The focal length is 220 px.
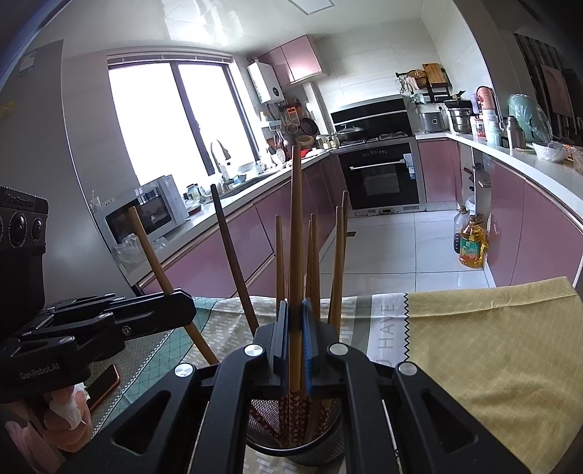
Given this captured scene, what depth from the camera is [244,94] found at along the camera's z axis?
6.390 feet

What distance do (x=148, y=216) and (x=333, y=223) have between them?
1.71m

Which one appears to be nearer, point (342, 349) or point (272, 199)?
point (342, 349)

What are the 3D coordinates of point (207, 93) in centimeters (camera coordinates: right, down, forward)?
(-83.2, -153.7, 165.2)

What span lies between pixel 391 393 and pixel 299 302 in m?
0.07

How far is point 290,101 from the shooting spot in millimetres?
2412

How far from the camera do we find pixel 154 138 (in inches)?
49.09

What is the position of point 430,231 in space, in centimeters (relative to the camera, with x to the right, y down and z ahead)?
(121.2, -18.4, 170.2)

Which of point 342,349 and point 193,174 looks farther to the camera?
point 193,174

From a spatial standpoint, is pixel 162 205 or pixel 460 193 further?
pixel 460 193

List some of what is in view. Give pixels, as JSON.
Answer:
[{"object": "phone", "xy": [104, 383]}, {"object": "light wooden chopstick", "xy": [156, 266]}, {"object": "black mesh holder", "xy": [294, 444]}, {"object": "table", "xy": [492, 346]}, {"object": "darker chopstick", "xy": [233, 262]}]

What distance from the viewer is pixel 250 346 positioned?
8.0cm

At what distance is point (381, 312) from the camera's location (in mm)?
281

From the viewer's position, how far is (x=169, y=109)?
4.345ft

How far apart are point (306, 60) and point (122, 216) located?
8.194 ft

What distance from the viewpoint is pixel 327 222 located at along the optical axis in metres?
2.04

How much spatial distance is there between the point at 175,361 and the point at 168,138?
1660mm

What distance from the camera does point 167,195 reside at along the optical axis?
0.85m
